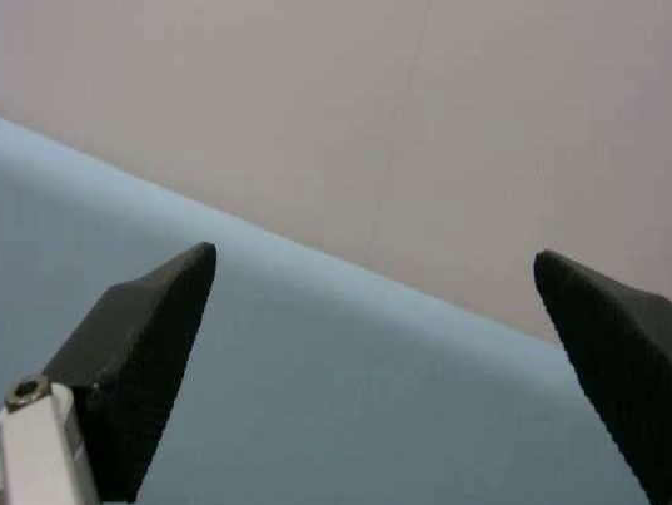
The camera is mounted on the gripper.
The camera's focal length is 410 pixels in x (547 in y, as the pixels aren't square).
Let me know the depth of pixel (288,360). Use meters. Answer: 0.591
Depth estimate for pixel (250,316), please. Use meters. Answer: 0.585
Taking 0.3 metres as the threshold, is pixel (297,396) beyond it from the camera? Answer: Yes
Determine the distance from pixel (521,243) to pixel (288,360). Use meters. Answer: 0.432
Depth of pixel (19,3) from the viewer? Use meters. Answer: 0.650
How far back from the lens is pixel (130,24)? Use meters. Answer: 0.662
